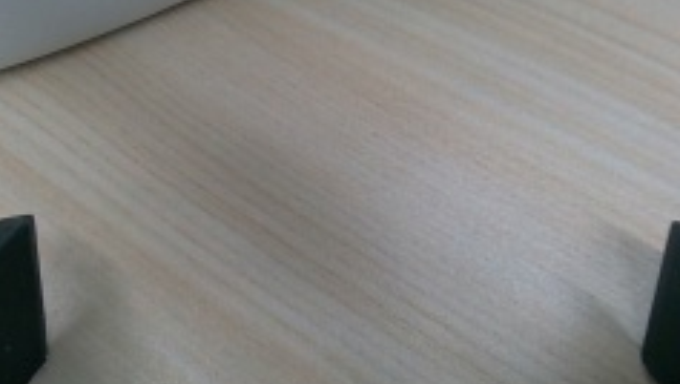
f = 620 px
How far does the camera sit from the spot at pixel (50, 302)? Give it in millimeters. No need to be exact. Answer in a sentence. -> The scene depth at the spot at pixel (50, 302) is 100 millimeters.
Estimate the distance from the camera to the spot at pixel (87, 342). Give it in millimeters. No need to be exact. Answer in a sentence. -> Seen from the camera, the spot at pixel (87, 342) lies at a depth of 98 millimeters.
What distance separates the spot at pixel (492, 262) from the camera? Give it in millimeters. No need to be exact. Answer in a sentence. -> Looking through the camera, the spot at pixel (492, 262) is about 111 millimeters away.
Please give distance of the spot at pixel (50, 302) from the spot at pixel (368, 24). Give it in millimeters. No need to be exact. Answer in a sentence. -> The direct distance between the spot at pixel (50, 302) and the spot at pixel (368, 24) works out to 83 millimeters.
